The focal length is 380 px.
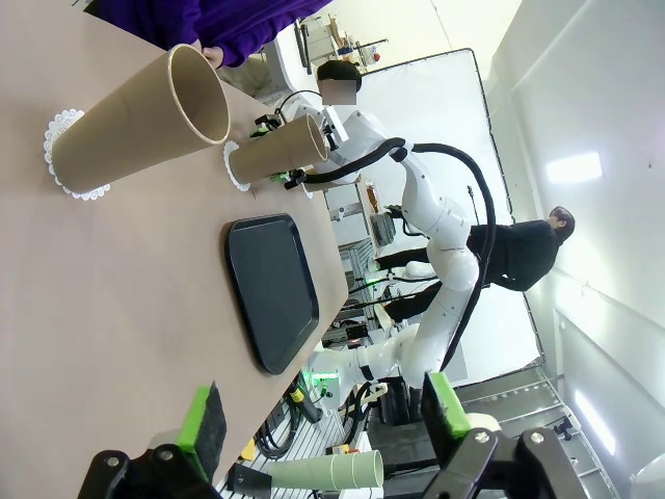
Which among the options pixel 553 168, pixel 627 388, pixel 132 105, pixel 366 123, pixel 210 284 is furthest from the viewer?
pixel 553 168

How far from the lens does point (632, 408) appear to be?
202.7 centimetres

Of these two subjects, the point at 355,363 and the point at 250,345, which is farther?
the point at 355,363

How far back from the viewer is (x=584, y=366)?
2839mm

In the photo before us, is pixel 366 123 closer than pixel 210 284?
No

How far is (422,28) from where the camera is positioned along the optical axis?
3601 millimetres

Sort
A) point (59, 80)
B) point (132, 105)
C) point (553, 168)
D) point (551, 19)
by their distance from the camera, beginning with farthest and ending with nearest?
point (553, 168), point (551, 19), point (59, 80), point (132, 105)

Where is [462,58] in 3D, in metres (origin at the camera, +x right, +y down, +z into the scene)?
(1.307, -1.899, 3.097)

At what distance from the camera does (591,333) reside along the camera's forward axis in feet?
8.882

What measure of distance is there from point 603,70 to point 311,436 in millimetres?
2938

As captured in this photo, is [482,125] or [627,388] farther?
[482,125]

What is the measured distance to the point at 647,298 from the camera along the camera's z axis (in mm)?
1904

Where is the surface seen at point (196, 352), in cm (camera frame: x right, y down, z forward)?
(-15.7, 11.6, 43.0)

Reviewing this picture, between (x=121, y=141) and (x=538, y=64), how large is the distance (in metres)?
3.825

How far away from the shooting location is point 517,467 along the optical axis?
0.089m

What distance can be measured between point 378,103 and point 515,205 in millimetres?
1946

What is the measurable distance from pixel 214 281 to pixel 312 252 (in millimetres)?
519

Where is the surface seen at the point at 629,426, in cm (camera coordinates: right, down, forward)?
(238.1, 132.9, 204.2)

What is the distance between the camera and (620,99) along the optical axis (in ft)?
6.081

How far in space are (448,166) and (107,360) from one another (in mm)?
3228

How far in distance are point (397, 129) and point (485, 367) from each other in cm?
234.6

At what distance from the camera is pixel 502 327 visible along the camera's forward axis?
3.140 meters

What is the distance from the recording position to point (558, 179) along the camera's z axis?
3008 mm
